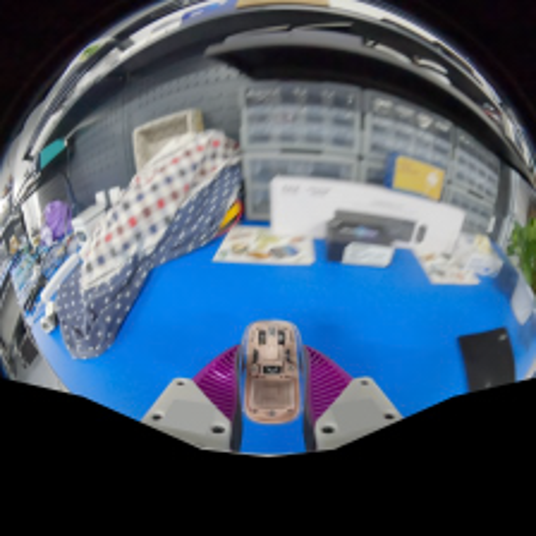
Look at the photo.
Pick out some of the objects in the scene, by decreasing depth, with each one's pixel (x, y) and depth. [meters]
beige basket: [147, 139], 0.570 m
black box: [345, 228], 0.432 m
checkered cloth: [190, 206], 0.431 m
checkered cloth: [132, 228], 0.360 m
yellow box: [410, 175], 0.353 m
purple object: [329, 379], 0.102 m
purple object: [216, 381], 0.099 m

